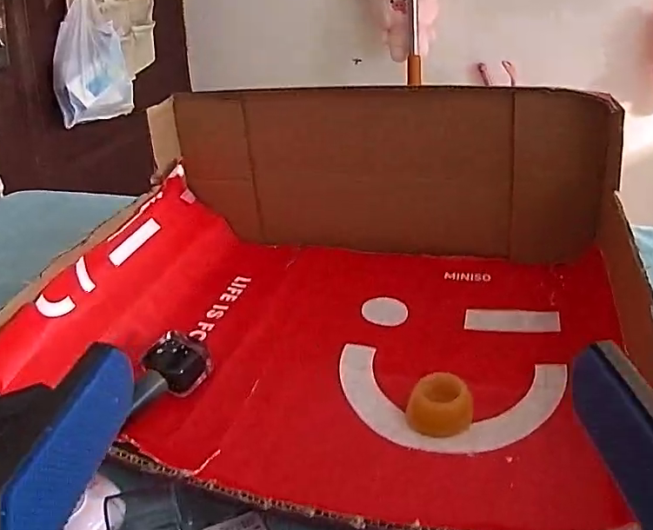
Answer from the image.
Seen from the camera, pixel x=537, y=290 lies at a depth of 37.0 centimetres.
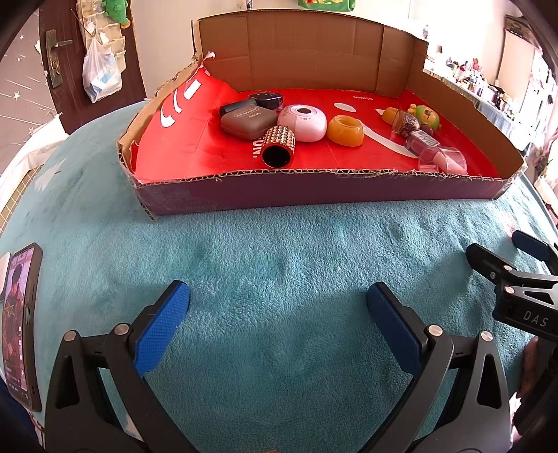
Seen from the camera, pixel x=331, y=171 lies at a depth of 10.5 centimetres.
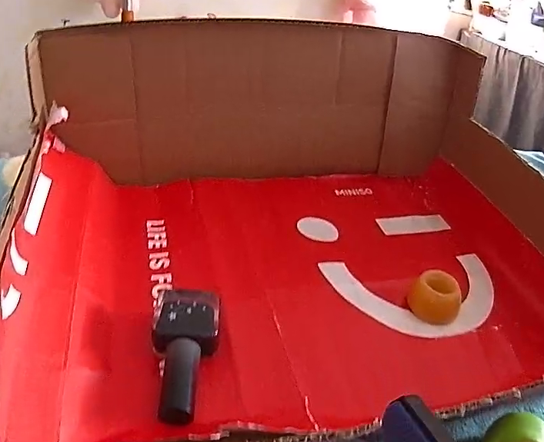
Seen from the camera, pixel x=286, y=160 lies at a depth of 40.9 centimetres.
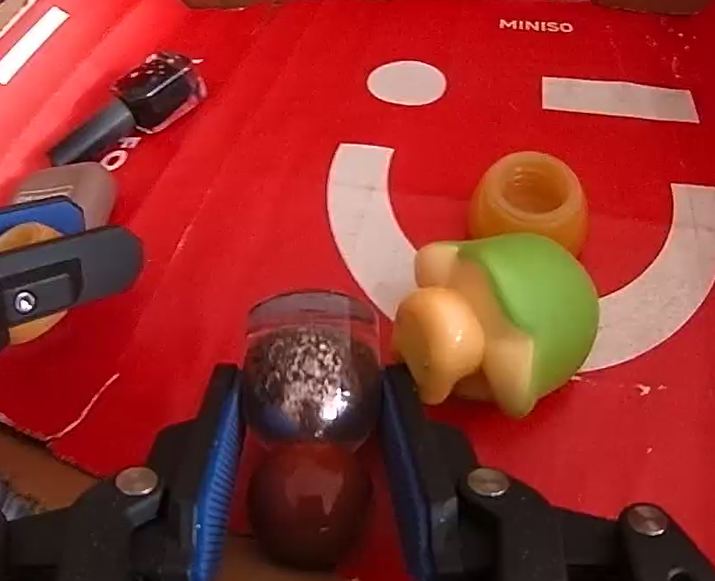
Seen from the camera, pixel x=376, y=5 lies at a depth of 25.0 centimetres.
